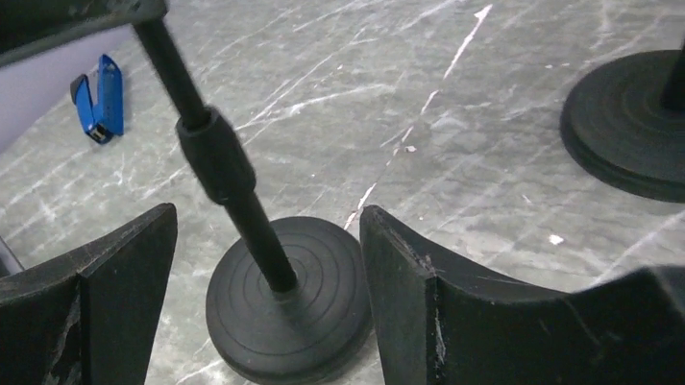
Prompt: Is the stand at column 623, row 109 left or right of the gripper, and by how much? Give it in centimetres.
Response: right: 21.0

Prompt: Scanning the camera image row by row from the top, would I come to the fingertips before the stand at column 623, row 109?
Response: no

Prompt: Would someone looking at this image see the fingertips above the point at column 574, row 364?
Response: yes

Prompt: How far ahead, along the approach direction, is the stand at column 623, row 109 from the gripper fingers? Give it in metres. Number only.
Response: 0.103

